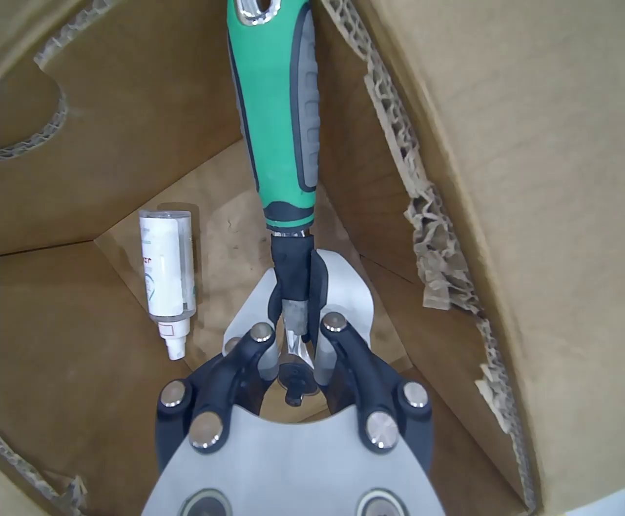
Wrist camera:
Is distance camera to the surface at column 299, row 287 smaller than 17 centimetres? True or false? True
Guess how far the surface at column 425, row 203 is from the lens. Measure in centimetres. 7.2
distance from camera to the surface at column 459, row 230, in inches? 2.8
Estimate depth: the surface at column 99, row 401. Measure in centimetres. 17.4
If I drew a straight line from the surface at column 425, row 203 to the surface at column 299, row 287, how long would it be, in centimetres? 6.4
